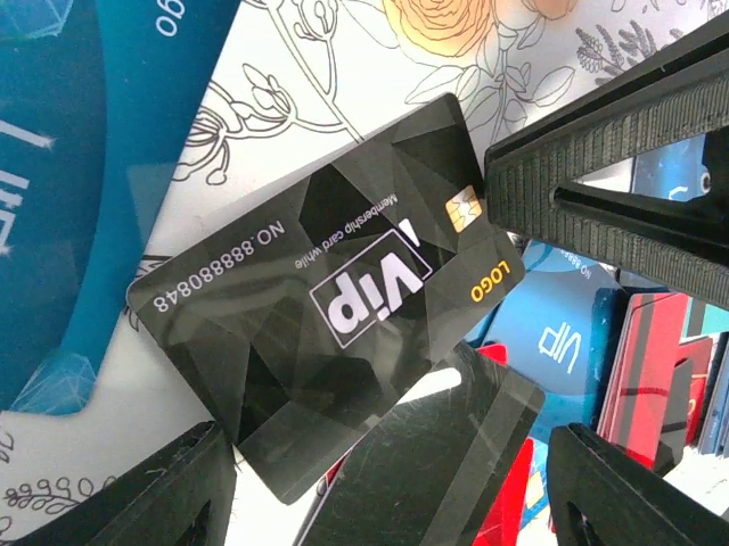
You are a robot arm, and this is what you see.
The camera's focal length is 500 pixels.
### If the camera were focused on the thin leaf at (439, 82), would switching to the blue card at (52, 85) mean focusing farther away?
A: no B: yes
A: no

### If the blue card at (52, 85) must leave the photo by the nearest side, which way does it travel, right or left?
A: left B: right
A: left

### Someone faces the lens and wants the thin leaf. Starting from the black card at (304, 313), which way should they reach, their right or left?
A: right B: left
B: left

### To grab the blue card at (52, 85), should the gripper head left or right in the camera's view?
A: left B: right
A: left

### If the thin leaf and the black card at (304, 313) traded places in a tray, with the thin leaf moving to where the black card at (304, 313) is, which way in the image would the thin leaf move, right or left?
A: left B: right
A: left

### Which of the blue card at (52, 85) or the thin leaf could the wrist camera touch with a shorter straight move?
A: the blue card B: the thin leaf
A: the blue card

